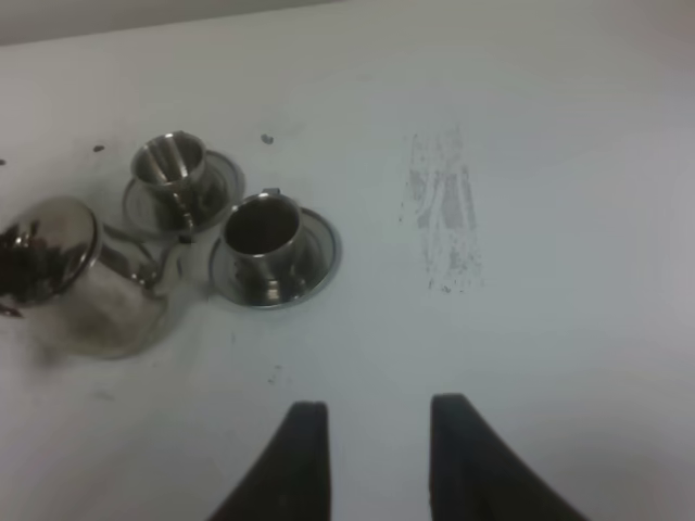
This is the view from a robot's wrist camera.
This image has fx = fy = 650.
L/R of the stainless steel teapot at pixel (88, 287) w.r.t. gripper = left
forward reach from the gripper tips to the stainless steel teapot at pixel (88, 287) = 257 millimeters
